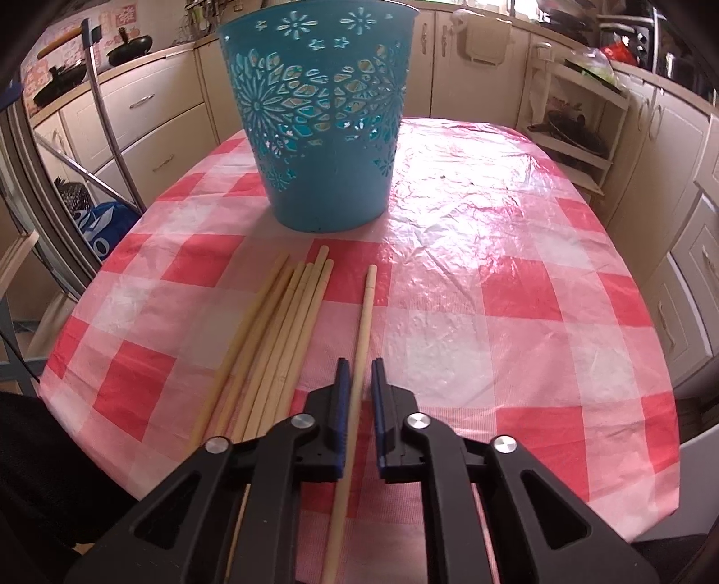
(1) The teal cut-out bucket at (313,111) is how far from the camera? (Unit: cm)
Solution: about 12.5 cm
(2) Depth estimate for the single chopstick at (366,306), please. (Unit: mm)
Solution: about 154 mm
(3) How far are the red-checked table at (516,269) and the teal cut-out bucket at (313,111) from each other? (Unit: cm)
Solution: about 16.3 cm
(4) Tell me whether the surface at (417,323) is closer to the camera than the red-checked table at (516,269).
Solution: yep
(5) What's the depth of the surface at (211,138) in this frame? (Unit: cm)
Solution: about 119.5 cm
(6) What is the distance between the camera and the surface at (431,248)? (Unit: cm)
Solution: about 18.6 cm
